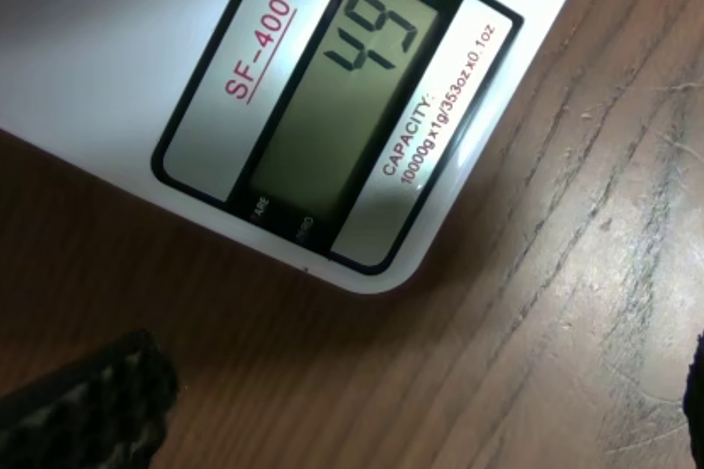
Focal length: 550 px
How far to the left or right of where the gripper is pointing is the grey LCD display at column 347, row 90? Report lengths in cm. Round it.
2 cm to the left
In the wrist image, what vertical offset does the grey LCD display at column 347, row 90 have from the end effector's pointing axis?
A) 4 cm up
B) 4 cm down
A
